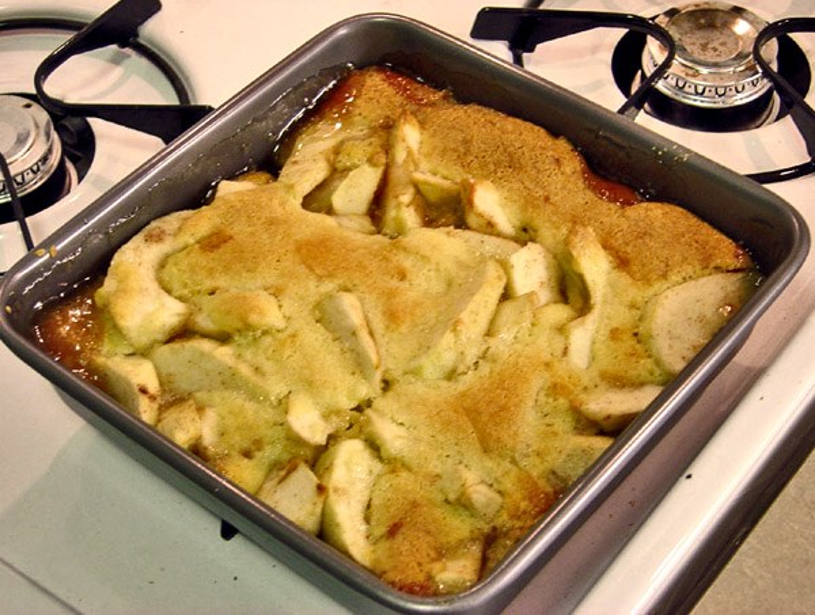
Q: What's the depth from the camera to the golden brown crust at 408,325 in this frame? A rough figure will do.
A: 57 cm
